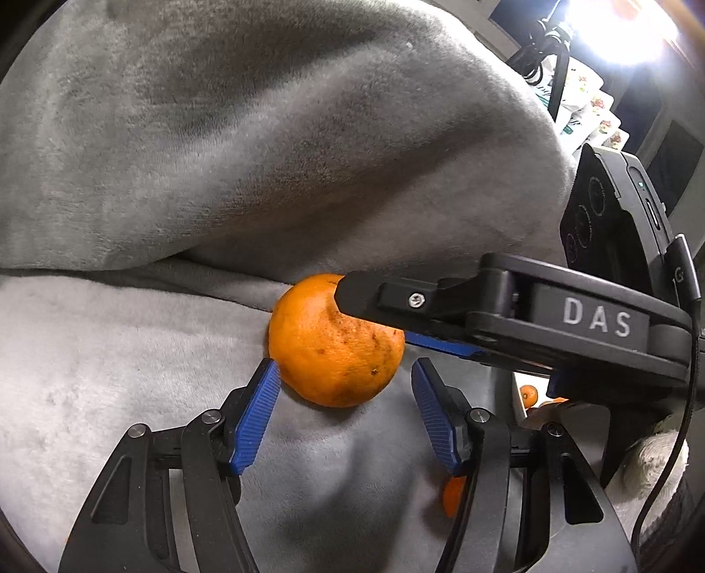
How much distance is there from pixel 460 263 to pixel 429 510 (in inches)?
6.66

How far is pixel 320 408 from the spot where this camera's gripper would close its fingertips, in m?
0.04

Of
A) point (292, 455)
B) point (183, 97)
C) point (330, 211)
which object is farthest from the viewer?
point (330, 211)

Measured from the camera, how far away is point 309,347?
0.12 metres

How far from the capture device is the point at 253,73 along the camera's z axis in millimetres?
71

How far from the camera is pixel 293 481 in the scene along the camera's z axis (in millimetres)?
110

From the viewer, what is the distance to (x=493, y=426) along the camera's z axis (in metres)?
0.07

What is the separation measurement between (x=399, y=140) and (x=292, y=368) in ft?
0.38

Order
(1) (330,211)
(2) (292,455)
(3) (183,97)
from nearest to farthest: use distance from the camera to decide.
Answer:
(3) (183,97)
(2) (292,455)
(1) (330,211)

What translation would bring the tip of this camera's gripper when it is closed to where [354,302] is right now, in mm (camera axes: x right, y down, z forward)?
(3, -31, -33)

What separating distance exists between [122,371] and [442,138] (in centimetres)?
20.2

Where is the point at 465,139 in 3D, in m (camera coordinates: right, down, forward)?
(0.063, -0.081, 0.117)

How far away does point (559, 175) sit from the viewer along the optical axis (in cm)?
12.9

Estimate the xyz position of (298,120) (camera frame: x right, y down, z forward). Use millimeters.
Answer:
(-18, -66, 87)

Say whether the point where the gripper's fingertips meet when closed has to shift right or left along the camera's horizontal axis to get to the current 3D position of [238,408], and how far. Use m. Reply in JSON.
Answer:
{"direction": "left", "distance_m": 0.035}

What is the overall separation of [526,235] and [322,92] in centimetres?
17.2

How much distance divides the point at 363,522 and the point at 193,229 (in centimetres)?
17.3

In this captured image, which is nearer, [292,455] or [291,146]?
[291,146]

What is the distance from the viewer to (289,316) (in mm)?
122

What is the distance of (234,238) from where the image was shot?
140 mm

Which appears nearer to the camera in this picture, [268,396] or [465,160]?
[268,396]

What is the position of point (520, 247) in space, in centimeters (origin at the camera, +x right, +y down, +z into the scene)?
(13.4, -3.6, 17.7)

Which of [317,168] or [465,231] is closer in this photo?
[317,168]

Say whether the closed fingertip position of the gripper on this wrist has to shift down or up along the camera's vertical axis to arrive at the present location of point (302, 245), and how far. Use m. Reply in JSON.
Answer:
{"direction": "up", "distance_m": 0.064}

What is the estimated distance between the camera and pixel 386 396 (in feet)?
0.54

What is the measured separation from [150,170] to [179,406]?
111mm

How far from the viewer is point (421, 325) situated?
0.262ft
